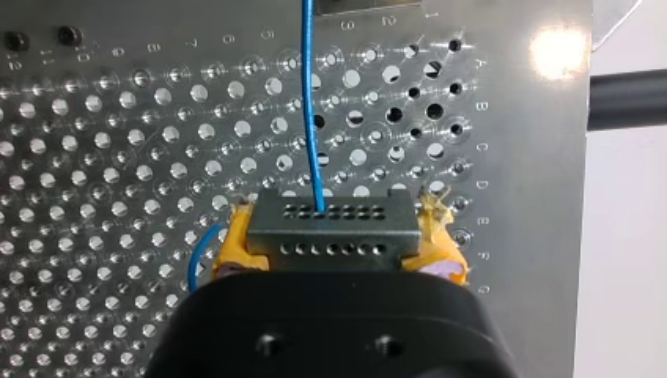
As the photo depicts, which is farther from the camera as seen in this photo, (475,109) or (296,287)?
(475,109)

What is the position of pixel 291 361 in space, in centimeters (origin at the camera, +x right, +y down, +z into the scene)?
(-0.7, 2.4, 7.2)

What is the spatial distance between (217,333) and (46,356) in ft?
0.974

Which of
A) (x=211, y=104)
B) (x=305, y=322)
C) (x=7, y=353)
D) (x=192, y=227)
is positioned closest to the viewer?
(x=305, y=322)

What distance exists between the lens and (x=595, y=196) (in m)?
0.285

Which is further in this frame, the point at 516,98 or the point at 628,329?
the point at 628,329

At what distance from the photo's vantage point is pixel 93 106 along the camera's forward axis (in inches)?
10.06

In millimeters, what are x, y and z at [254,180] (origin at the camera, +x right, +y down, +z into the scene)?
(-45, -12, 264)

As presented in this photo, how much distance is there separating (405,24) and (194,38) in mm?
105

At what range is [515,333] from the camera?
0.294 metres

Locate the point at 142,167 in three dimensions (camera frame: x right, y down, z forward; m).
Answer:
(-0.107, -0.019, 0.264)

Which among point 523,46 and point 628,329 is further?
point 628,329

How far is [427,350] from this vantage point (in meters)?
0.074

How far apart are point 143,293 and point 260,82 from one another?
0.501ft

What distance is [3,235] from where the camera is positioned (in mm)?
284

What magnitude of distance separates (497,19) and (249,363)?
20.9cm

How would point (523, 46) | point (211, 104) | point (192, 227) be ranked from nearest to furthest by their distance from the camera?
point (523, 46) → point (211, 104) → point (192, 227)

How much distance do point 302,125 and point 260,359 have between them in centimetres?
18.9

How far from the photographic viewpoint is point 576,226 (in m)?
0.268

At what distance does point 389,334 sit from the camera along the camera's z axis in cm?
7.7

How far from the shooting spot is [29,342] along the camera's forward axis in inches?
12.06

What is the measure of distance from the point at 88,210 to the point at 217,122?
9.6cm

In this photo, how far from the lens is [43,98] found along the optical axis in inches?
10.11
